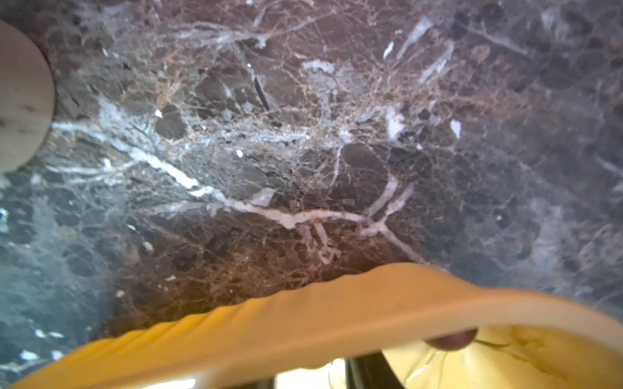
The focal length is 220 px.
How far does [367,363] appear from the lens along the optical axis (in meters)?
0.067

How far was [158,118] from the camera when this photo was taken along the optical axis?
11.2cm

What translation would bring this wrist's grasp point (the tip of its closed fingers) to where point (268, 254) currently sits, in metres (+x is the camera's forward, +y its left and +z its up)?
(0.017, 0.021, 0.024)

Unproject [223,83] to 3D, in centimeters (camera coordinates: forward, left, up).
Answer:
(11.1, 4.3, 5.5)

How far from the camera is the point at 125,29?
11.1 centimetres

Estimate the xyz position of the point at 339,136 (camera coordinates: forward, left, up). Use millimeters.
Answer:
(111, -16, 30)

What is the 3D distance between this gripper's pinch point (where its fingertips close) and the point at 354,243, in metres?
0.041

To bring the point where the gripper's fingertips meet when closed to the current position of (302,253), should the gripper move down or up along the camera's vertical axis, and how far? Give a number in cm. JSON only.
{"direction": "up", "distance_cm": 2.5}

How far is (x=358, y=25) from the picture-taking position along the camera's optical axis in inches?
4.30

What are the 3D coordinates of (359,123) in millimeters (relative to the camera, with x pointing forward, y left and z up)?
(110, -26, 36)

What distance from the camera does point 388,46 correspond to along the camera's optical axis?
109 mm

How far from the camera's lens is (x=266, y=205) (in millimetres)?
112

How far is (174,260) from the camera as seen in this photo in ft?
0.371

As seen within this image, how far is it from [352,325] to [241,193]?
76 mm

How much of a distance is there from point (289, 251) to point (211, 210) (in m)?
0.045

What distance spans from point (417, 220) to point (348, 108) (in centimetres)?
6.4

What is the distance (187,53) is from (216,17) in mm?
23

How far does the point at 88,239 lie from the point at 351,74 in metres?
0.158

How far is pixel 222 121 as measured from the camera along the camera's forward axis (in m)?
0.111

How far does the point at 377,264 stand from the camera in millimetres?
111

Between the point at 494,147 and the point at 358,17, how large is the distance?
91mm

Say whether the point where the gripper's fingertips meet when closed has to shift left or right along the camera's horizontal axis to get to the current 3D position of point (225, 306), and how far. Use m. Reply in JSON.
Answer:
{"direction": "left", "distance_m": 0.043}
